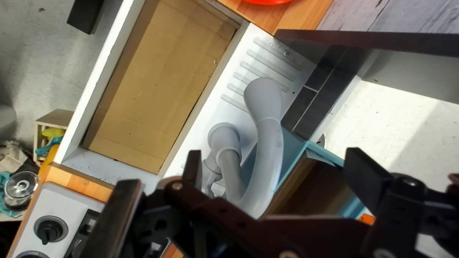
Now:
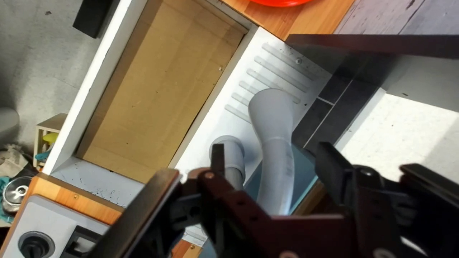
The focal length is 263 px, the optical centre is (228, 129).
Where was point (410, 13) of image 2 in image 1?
[378, 11]
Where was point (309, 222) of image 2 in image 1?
on the gripper
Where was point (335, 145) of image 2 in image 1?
[318, 126]
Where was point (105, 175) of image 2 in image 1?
[110, 164]
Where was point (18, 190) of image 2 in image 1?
[19, 185]
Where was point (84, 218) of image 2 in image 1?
[94, 202]
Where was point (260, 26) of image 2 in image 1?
[251, 22]
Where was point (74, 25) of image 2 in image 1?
[67, 22]
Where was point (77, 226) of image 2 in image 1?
[88, 210]
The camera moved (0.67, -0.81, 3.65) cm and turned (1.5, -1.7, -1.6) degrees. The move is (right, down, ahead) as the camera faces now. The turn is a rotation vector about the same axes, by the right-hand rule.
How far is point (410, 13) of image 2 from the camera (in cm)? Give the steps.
In image 1: (378, 11)
Lens distortion: small
Corrected for the turn = (378, 11) rotated by (-1.5, 1.7, 1.6) degrees = (390, 22)
Shift in x = 390 - 410 = -20 px
Pixels from centre = 390 - 228 = 162 px
Depth = (focal length × move right - pixels from centre × move ahead) / shift = (263 × 0.67 - 162 × 3.65) / (-20) = (176.21 - 591.3) / (-20) = -415.09 / (-20) = 20.8 cm
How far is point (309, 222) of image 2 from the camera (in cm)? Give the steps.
In image 1: it moves with the camera, so can't triangulate
Depth ≈ 9.5 cm
